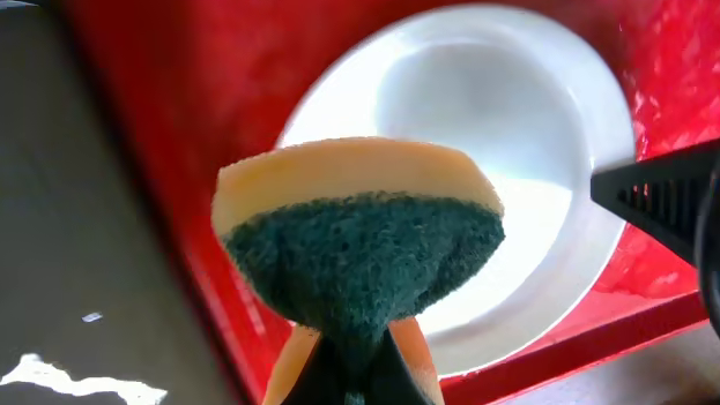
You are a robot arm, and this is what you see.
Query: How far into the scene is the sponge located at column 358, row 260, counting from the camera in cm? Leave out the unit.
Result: 7.1
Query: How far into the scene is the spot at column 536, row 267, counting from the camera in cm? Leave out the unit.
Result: 21.9
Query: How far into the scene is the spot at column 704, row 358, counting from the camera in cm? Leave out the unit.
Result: 29.8
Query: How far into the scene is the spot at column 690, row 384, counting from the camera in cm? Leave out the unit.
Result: 30.6
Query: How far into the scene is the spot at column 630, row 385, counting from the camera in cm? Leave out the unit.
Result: 28.9
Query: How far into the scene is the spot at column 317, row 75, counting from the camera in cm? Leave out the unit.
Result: 16.0
